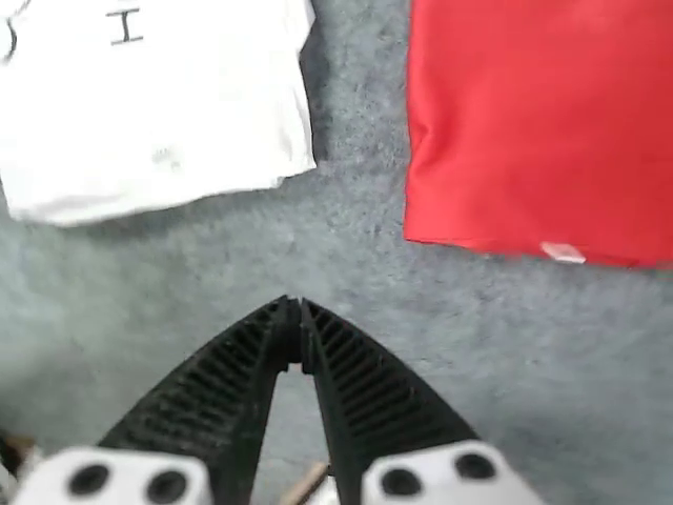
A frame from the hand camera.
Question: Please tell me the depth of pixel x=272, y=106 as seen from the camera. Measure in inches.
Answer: Approximately 9.7 in.

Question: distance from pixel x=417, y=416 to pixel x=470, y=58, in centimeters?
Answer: I'd say 19.7 cm.

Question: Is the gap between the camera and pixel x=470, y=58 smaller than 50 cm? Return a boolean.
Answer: True

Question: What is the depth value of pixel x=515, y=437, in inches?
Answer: About 10.9 in.

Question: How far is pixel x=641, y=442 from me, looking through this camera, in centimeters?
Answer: Maybe 27.2 cm.

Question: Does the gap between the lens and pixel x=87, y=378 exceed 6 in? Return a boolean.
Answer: True

